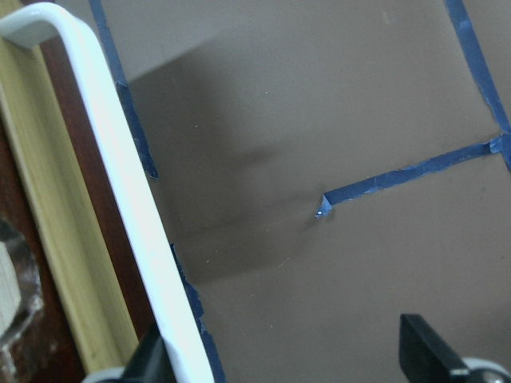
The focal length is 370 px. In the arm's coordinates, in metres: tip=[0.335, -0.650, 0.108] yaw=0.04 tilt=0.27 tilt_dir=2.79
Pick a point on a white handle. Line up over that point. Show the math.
White handle: at (40, 21)
Where the gripper would land: (311, 274)
Gap right in the picture: about -0.104 m
Gap up in the picture: about 0.136 m
Picture right, in the arm's axes = (cos(yaw), sin(yaw)) = (cos(0.04), sin(0.04)) = (0.999, 0.040)
Picture up, in the arm's axes = (-sin(yaw), cos(yaw)) = (-0.040, 0.999)
Move = gap right * picture right + gap up * picture up = -0.104 * (0.999, 0.040) + 0.136 * (-0.040, 0.999) = (-0.109, 0.132) m
Goal = tip + move = (0.335, -0.650) + (-0.109, 0.132) = (0.226, -0.518) m
Length of the move = sqrt((-0.109)^2 + 0.132^2) = 0.171 m
Already lined up (within 0.02 m)? 0.171 >= 0.02, so no
